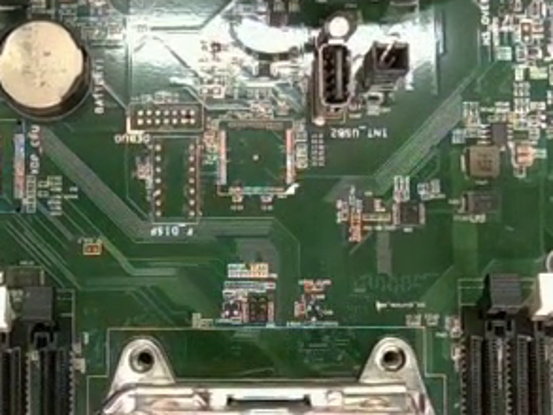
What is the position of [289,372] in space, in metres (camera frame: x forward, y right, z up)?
(0.166, 0.003, -0.037)

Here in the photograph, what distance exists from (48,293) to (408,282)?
0.260ft

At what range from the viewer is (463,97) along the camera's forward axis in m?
0.176

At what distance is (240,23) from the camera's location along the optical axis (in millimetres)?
175

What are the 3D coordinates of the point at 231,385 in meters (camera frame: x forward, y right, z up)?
(0.162, -0.010, -0.039)

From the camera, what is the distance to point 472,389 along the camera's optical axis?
0.545 ft

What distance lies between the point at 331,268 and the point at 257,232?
0.73 inches

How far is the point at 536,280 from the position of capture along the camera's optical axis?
0.509 ft

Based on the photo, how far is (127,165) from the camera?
0.169m

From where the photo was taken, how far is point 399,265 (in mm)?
171

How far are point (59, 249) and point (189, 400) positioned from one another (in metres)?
0.045

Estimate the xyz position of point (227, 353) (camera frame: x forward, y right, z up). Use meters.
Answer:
(0.166, -0.011, -0.033)

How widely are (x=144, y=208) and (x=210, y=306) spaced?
27 mm

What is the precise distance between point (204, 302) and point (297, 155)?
0.129ft

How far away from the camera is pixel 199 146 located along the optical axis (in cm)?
17.1

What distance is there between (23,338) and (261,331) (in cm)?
5.3

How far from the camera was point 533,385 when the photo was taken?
16.6cm

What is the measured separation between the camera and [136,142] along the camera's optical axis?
0.170m
